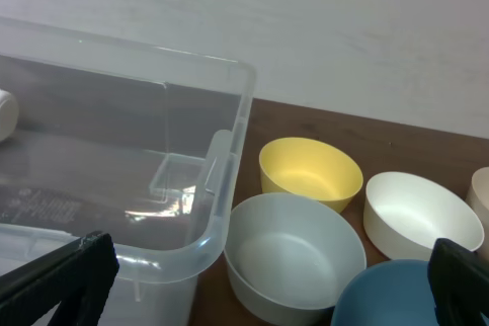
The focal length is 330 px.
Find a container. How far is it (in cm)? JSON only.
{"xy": [415, 214], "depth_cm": 38.5}
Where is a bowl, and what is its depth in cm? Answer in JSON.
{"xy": [296, 259], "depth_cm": 30.3}
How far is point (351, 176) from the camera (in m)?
0.38
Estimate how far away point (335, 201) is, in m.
0.33
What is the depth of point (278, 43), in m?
0.55
